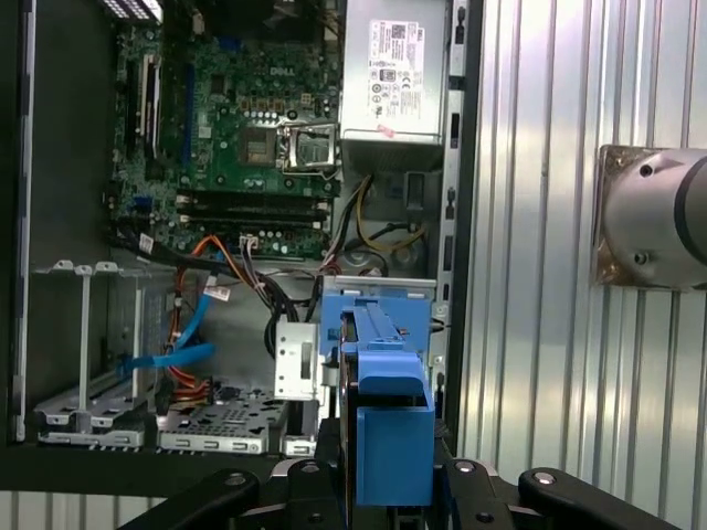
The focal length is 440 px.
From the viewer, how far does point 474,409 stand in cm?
51.0

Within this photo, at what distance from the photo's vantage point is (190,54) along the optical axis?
470 mm

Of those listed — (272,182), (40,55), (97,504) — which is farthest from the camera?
(97,504)

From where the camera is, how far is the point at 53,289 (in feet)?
1.260

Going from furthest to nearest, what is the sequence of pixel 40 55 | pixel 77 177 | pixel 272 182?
pixel 272 182 > pixel 77 177 > pixel 40 55

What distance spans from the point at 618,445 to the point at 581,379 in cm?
9.1

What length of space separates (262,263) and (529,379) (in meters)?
0.335

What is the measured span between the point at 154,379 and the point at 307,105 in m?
0.316

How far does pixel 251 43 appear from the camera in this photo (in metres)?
0.476

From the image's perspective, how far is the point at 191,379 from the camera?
1.293 ft

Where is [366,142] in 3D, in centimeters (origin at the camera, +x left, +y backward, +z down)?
(-1.2, -34.6, -10.0)

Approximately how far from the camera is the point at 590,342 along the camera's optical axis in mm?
506

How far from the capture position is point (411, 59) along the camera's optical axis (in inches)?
13.22

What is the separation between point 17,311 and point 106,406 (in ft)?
0.334

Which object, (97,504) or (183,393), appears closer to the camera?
(183,393)

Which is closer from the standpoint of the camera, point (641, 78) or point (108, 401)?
point (108, 401)

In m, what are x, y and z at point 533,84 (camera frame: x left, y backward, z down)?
(-0.208, -0.497, -0.212)

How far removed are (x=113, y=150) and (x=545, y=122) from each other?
0.484 meters

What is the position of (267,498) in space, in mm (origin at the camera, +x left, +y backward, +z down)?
(20, -107, 56)

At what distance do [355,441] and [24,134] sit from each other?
0.357m

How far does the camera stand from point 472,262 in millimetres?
509

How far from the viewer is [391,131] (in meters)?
0.337

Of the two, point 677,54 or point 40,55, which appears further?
point 677,54
